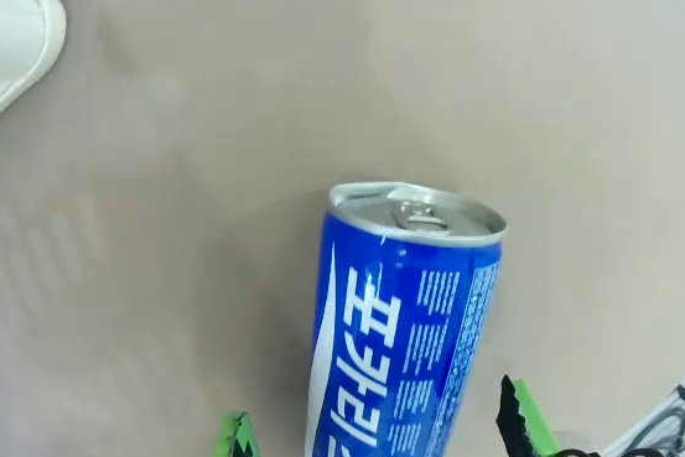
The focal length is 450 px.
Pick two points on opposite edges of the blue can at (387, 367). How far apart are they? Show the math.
Actual size ~ 4.7 cm
Endpoints: (312, 354), (465, 382)
Size in pixels = sqrt((465 - 312)**2 + (382 - 354)**2) = 156 px
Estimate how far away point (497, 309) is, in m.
0.186
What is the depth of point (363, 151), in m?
0.143
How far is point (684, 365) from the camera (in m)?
0.261
